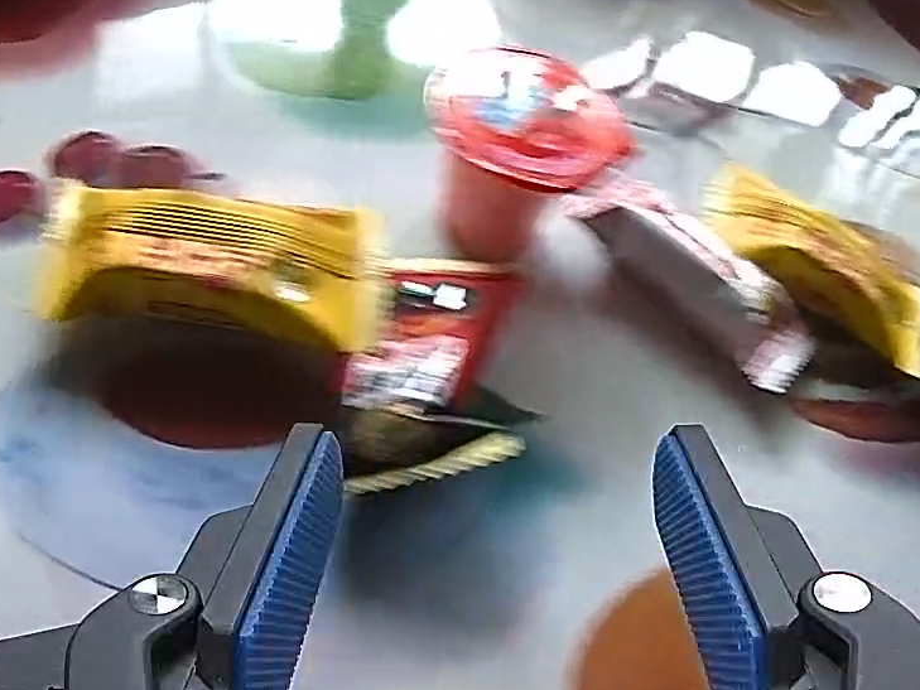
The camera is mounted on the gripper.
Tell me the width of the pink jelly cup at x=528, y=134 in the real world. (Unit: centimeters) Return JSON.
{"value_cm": 5}
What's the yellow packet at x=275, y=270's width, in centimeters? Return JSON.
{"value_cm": 3}
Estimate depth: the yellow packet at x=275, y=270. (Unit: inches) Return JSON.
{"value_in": 6}
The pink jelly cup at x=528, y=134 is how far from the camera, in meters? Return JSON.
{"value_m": 0.17}
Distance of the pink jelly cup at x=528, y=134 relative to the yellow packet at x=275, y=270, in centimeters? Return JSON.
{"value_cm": 6}
